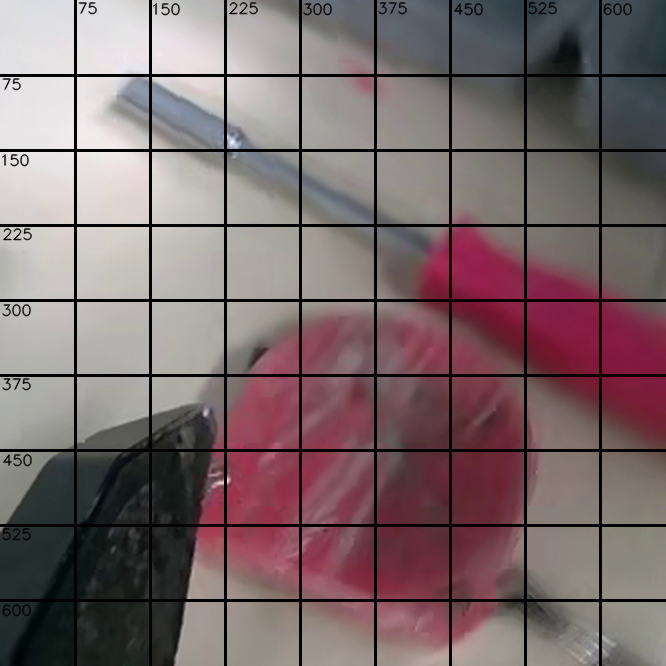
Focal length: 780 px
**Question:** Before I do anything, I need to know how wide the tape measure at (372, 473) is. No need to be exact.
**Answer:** About 6 cm.

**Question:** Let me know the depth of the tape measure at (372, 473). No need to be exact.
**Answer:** About 14 cm.

